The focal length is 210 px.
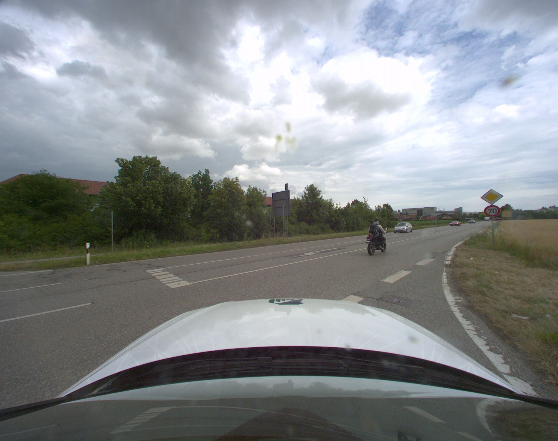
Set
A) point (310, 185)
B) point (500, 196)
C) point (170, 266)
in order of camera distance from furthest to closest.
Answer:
point (310, 185)
point (500, 196)
point (170, 266)

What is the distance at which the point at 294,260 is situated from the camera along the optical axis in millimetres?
9052

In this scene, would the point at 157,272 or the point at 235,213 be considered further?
the point at 235,213

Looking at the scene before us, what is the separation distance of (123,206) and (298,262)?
1674 cm

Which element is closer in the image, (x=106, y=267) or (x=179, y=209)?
(x=106, y=267)

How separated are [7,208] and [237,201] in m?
18.8

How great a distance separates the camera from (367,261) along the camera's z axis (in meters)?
7.94

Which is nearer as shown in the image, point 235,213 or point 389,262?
point 389,262

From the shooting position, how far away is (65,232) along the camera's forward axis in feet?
60.1

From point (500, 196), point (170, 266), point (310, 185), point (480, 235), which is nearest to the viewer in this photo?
point (170, 266)

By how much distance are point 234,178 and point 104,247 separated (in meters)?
13.5

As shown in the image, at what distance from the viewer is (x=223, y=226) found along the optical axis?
2271cm

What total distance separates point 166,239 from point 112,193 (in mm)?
6956

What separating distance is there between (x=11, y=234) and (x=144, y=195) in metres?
9.78

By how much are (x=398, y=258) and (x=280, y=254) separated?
18.1 ft

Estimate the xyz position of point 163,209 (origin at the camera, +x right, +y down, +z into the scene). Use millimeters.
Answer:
(-11004, -913, 19245)

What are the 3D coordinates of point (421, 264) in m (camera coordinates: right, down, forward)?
(4.73, 1.54, 7.13)

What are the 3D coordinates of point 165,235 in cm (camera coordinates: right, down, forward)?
(-1250, 169, 2218)

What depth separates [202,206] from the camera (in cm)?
2789

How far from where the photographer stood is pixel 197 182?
1106 inches

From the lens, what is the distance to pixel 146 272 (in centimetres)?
760

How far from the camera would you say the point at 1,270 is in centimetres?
880

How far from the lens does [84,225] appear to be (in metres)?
18.2
